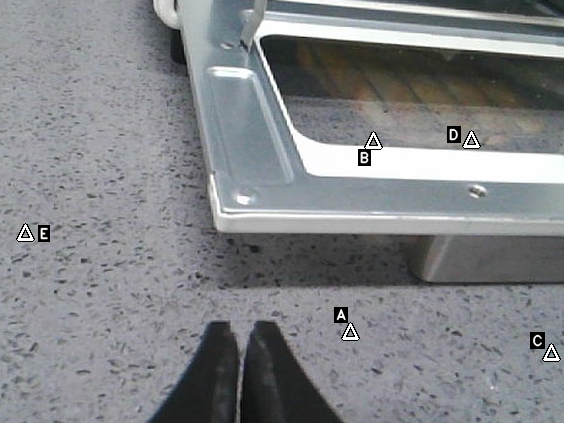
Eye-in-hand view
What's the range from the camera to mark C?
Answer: About 19.1 centimetres.
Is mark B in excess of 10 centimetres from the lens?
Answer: Yep.
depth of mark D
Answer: About 29.4 centimetres.
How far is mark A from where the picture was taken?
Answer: About 18.5 centimetres.
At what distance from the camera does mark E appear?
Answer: About 19.6 centimetres.
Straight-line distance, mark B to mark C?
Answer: About 12.3 centimetres.
